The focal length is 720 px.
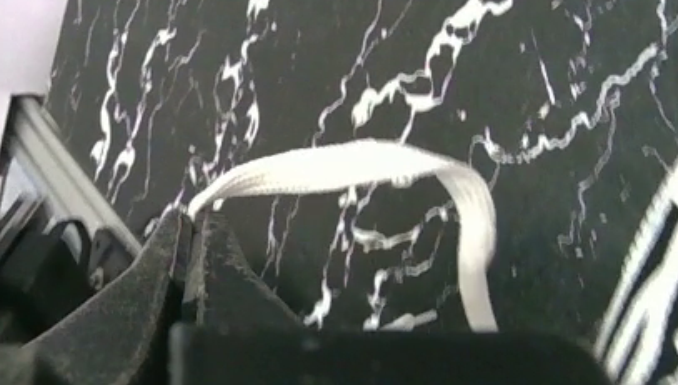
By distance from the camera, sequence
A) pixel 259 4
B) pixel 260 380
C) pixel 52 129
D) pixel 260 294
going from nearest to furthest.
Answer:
pixel 260 380
pixel 260 294
pixel 259 4
pixel 52 129

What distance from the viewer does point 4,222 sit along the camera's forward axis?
20.8 cm

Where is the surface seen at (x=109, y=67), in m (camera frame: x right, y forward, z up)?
(-0.183, 0.551, 0.099)

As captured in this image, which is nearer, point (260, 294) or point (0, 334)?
point (260, 294)

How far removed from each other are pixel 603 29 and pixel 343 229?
15.9cm

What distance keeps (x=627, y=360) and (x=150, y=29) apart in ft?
1.278

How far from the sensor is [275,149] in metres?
0.418

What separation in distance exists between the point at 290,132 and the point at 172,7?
0.493 feet

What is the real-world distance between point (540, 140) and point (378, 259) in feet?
0.337

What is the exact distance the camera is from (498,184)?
1.050 feet

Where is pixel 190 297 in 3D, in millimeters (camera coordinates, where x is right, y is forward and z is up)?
(-20, 95, -14)

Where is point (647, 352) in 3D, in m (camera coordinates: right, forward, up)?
(0.089, 0.231, -0.046)

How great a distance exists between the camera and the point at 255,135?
429mm

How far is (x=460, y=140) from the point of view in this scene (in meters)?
0.332

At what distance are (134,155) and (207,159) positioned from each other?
0.093m

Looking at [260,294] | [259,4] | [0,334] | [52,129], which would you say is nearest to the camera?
[260,294]

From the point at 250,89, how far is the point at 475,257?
0.177 m

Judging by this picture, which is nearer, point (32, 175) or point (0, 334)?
point (0, 334)

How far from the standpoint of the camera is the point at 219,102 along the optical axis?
1.485ft

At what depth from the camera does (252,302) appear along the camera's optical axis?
0.094m

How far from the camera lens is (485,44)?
0.321m

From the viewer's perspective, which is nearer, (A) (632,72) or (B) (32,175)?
(A) (632,72)

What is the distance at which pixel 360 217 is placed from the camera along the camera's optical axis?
0.374 m
